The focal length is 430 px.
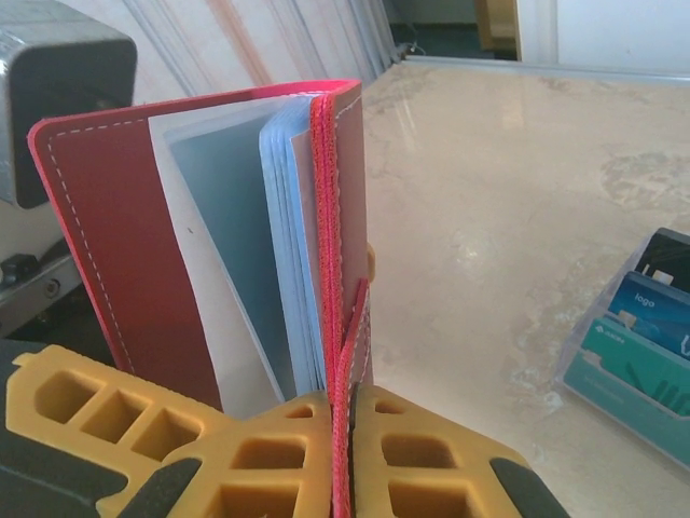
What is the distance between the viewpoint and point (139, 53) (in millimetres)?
588

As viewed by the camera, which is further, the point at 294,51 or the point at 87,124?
the point at 294,51

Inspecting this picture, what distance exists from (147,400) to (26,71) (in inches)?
3.16

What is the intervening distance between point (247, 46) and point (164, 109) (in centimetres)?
64.5

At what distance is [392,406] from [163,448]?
0.048 meters

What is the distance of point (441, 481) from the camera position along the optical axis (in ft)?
0.193

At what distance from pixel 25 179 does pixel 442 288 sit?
0.362 metres

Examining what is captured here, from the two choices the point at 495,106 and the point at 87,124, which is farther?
the point at 495,106

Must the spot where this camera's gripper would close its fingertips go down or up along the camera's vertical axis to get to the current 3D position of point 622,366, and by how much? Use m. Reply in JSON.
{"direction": "down", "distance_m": 0.040}

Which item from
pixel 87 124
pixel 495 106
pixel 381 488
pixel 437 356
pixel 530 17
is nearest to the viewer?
pixel 381 488

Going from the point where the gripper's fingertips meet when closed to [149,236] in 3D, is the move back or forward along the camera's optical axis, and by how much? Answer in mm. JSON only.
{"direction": "forward", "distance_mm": 29}

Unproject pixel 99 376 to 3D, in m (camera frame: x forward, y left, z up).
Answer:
(0.090, 0.052, -0.025)

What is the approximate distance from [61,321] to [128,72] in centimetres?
8.3

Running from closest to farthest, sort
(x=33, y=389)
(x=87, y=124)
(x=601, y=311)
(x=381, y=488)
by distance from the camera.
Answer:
(x=381, y=488) < (x=33, y=389) < (x=87, y=124) < (x=601, y=311)

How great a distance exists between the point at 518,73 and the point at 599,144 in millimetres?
209

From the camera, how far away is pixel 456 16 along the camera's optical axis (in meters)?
2.484

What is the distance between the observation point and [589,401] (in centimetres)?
30.3

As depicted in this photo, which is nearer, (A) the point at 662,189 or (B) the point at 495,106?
(A) the point at 662,189

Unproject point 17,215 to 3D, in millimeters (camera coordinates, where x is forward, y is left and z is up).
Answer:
(126, 97, 12)

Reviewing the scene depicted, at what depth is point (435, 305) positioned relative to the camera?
41.3 cm

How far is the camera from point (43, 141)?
0.102m

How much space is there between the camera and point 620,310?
297 millimetres

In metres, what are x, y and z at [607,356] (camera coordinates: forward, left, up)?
(0.289, -0.182, -0.069)

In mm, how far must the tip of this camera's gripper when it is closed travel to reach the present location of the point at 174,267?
68

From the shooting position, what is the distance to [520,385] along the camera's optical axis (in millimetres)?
334

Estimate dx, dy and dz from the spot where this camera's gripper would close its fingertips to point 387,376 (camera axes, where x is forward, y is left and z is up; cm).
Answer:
(28.9, -4.0, -7.4)

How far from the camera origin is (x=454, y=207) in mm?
489
